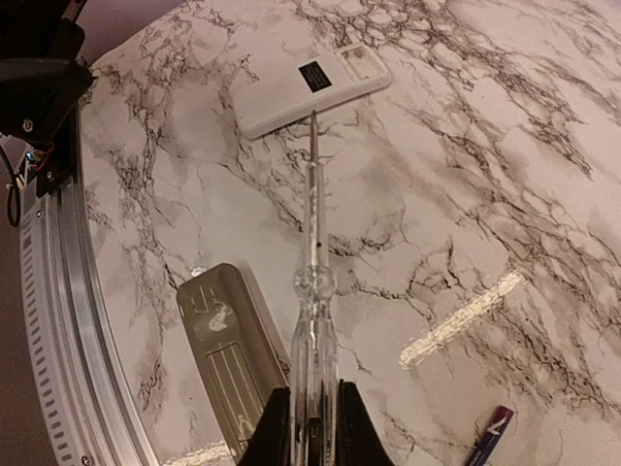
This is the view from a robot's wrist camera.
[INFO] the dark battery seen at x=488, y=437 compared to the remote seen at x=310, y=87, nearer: dark battery
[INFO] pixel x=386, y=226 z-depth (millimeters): 214
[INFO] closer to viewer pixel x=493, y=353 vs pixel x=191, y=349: pixel x=493, y=353
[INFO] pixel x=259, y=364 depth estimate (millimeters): 182
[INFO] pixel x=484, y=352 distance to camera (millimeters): 170
